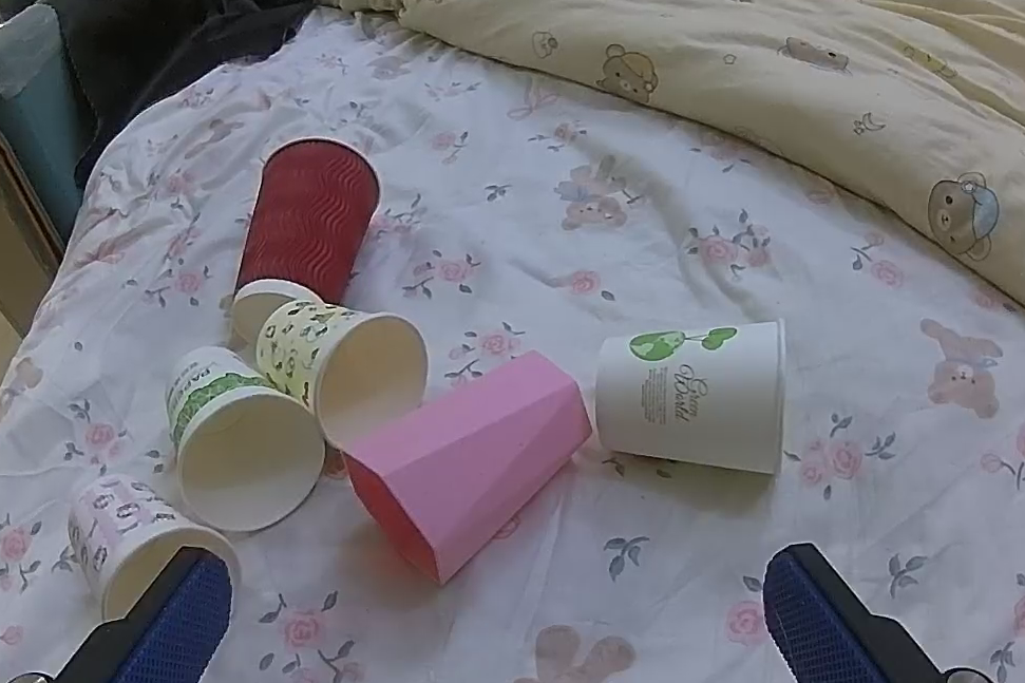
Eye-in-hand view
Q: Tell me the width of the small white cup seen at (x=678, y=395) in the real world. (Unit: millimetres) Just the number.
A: 56
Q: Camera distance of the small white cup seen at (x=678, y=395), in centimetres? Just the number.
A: 26.3
